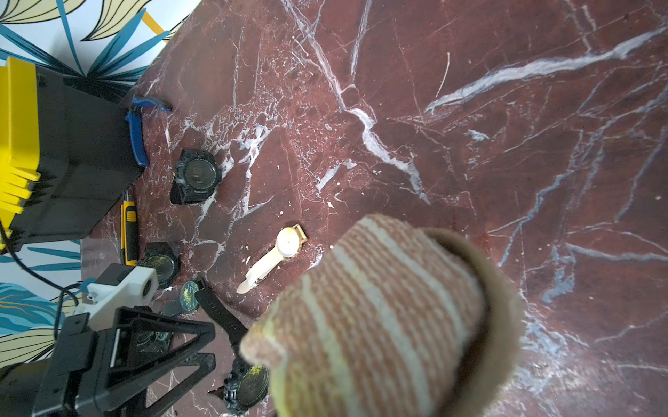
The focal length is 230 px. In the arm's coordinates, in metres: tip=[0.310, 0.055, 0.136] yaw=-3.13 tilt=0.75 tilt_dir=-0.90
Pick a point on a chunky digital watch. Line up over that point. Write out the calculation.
Chunky digital watch: pixel (195, 177)
Spot straight below the gripper: (401, 283)
Error right in the image ~ -0.255 m
Error up in the image ~ 0.107 m
Image right, in the arm's axes = (cos(yaw), sin(yaw)) = (cos(-3.13), sin(-3.13)) = (-1.000, -0.012)
Image up, in the arm's axes = (-sin(yaw), cos(yaw)) = (0.012, -1.000)
Move = error right * image right + error up * image up = -0.255 * (-1.000, -0.012) + 0.107 * (0.012, -1.000) = (0.256, -0.104) m
New position = tip + move = (0.310, 0.055) + (0.256, -0.104) = (0.566, -0.049) m
Distance to move = sqrt(0.256**2 + (-0.104)**2) = 0.276 m
Lined up before moving (within 0.02 m)? 0.276 >= 0.02, so no
